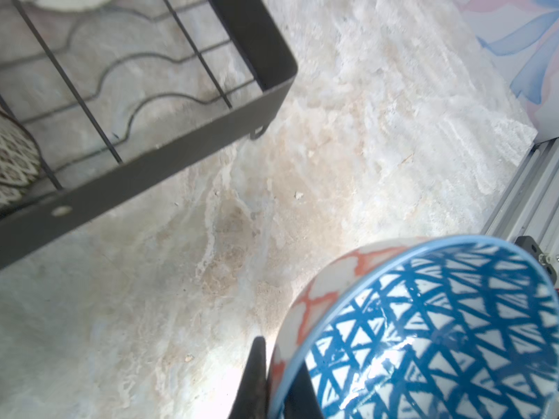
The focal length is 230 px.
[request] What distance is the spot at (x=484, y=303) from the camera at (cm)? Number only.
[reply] 10.3
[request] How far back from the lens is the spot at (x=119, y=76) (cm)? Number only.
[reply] 18.5
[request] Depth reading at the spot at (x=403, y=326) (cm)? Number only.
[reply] 12.3
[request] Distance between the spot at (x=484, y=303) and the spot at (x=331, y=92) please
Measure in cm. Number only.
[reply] 22.1
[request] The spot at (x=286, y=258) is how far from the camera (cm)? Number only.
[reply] 21.0
